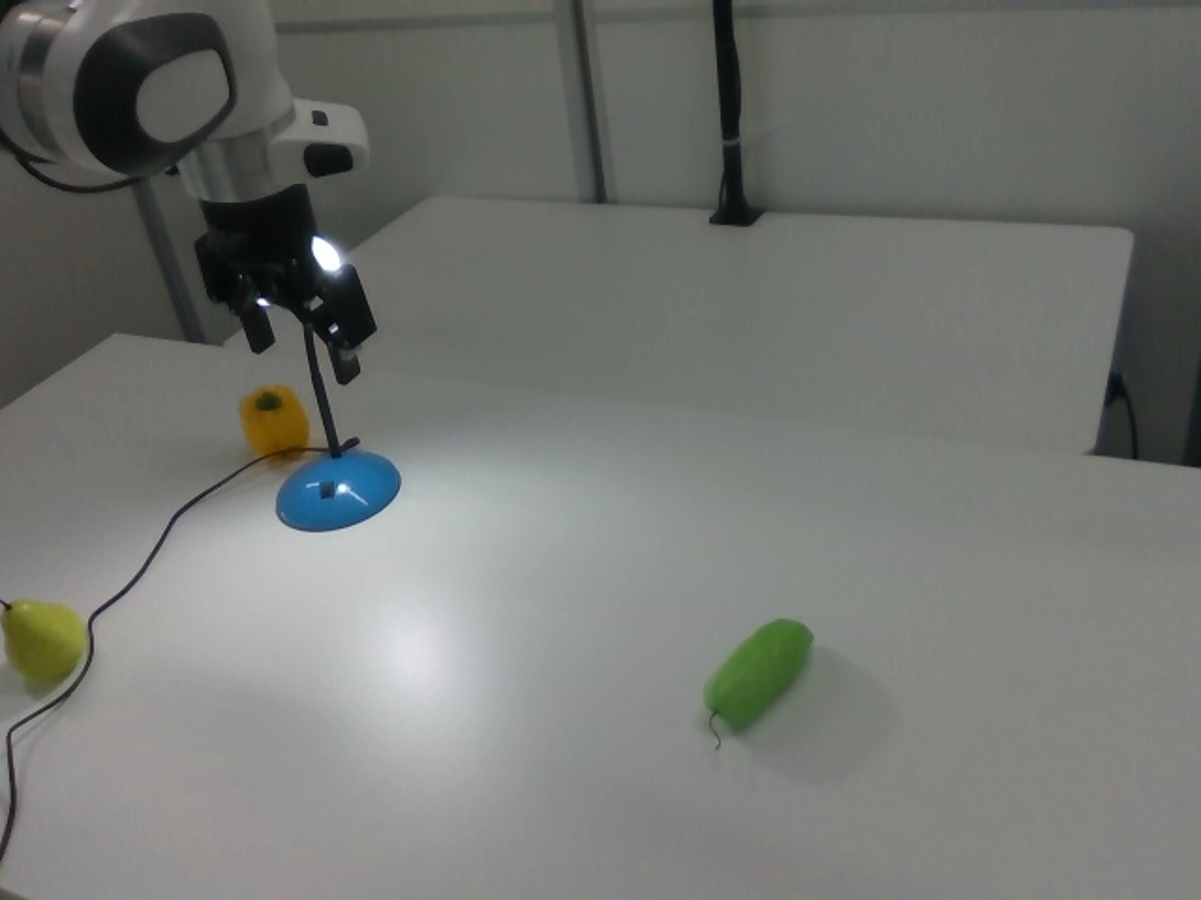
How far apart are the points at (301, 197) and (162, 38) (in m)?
0.171
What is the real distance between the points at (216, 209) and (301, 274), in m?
0.073
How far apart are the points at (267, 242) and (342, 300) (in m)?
0.066
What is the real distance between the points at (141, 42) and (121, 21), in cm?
1.6
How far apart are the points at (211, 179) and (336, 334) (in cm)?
15.0
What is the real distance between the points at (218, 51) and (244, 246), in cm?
15.4
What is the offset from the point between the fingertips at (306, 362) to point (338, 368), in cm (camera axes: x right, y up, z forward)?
3.5, -0.7, -3.9
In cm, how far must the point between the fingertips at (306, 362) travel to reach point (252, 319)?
5.5
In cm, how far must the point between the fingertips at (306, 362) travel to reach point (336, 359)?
5.6
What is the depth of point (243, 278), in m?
0.857
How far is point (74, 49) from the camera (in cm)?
63.3
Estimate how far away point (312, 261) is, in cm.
83.8
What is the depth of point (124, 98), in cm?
64.1
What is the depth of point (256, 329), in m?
0.923
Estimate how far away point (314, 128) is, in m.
0.778
